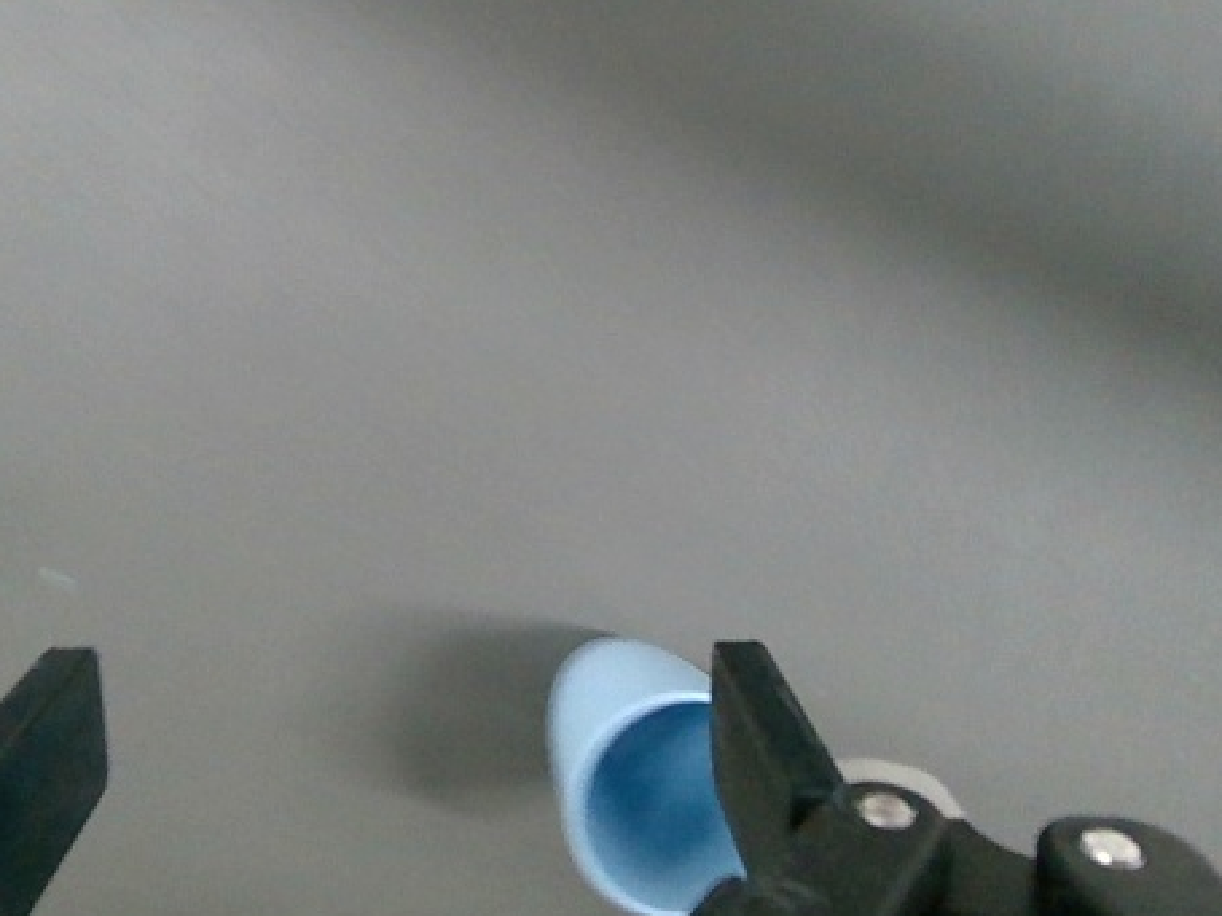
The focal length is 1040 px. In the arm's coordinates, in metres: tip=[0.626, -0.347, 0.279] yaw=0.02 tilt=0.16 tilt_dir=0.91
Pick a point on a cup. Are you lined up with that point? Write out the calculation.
Cup: at (632, 707)
Where the gripper would land: (389, 485)
Error right in the image ≈ 0.076 m
Error up in the image ≈ -0.059 m
Image right, in the arm's axes = (cos(yaw), sin(yaw)) = (cos(0.02), sin(0.02)) = (1.000, 0.020)
Image up, in the arm's axes = (-sin(yaw), cos(yaw)) = (-0.020, 1.000)
Move = error right × image right + error up × image up = 0.076 × (1.000, 0.020) + (-0.059) × (-0.020, 1.000) = (0.077, -0.057) m
New position = tip + move = (0.626, -0.347) + (0.077, -0.057) = (0.703, -0.404) m
Distance to move = √(0.077² + (-0.057)²) = 0.096 m
Lined up (within 0.02 m)? 0.096 ≥ 0.02, so no
